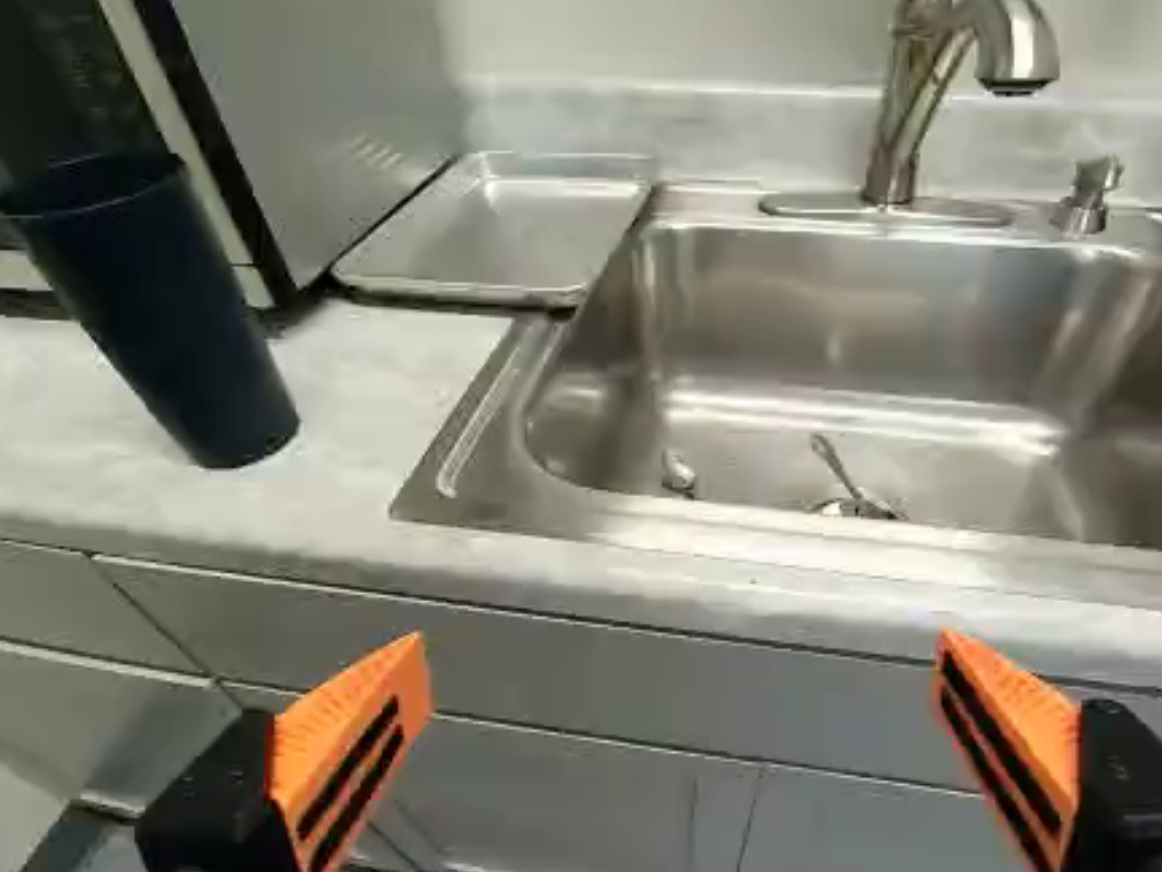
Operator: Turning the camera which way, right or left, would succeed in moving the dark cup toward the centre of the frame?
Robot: left
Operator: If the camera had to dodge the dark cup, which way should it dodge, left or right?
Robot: right
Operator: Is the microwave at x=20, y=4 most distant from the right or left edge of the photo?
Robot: right
